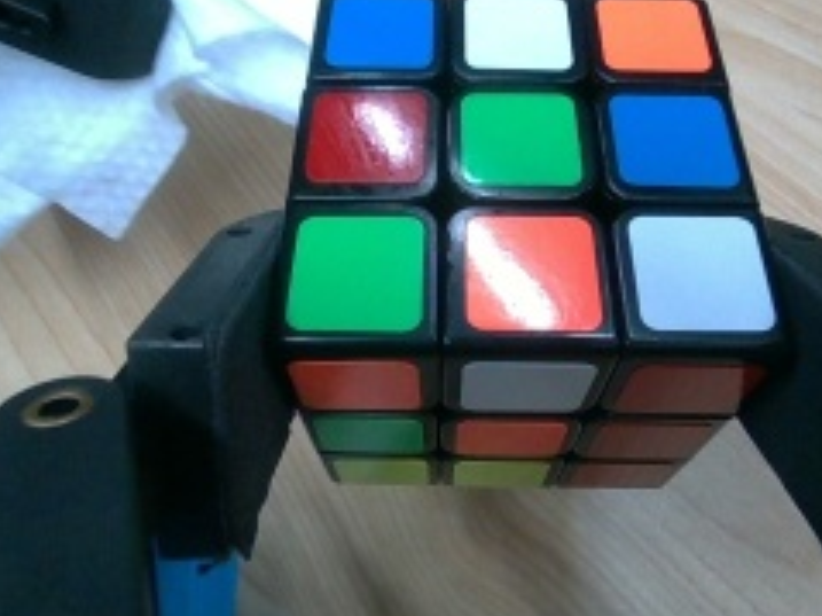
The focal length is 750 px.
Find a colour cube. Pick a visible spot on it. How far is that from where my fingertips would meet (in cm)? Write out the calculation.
Where the fingertips would meet: pixel (494, 277), depth ≈ 11.2 cm
Colour cube: pixel (531, 318), depth ≈ 7.2 cm
Ahead = object depth - fingertip depth = 7.2 - 11.2 = -4.0 cm
Right of the fingertips ≈ 0.0 cm
Down from the fingertips ≈ 0.2 cm
Straight-line distance = √(ahead² + right² + down²) = √((-4.0)² + 0.0² + 0.2²) = 4.0 cm
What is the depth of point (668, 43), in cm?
9.0
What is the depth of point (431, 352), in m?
0.071
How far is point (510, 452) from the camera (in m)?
0.095
